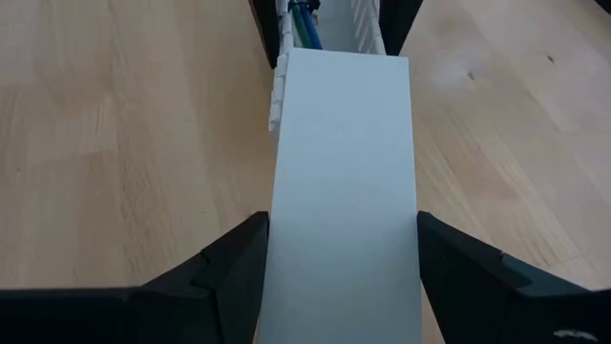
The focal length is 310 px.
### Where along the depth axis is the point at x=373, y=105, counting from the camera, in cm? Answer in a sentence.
The camera's distance to the point at x=373, y=105 comes out to 12.9 cm.

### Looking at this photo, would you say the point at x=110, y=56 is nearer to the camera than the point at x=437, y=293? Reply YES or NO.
NO

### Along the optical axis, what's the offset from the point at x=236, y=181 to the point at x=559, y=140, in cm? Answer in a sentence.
Subtracting the depth of the point at x=236, y=181 from that of the point at x=559, y=140 gives 3.7 cm.

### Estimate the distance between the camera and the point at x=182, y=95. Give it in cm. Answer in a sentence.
The scene depth at the point at x=182, y=95 is 19.2 cm.

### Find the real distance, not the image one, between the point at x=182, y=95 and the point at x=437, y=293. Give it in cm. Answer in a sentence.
A string stretched from the point at x=182, y=95 to the point at x=437, y=293 would measure 17.6 cm.

